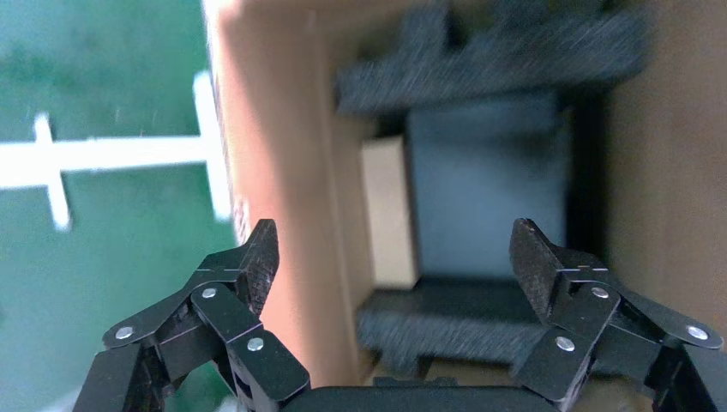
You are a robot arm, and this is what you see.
I need to know which is nearer the camera, pixel [616, 328] or pixel [548, 287]. Answer in JSON.
Answer: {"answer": "pixel [616, 328]"}
depth of pixel [547, 119]
Report lengths in centimeters. Answer in JSON.
Answer: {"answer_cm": 42.0}
Range to pixel [565, 259]? Report lengths in centimeters. Answer in JSON.
Answer: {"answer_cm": 12.6}
What's the depth of pixel [423, 241] in this frame? Report lengths in centimeters. Answer in JSON.
Answer: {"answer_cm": 49.9}
what's the real distance pixel [565, 259] to pixel [423, 241]
Report lengths in centimeters. Answer in JSON.
Answer: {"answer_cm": 37.4}
What's the camera depth reading for pixel [226, 36]? Report lengths in centimeters. Answer in JSON.
Answer: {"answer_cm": 26.4}
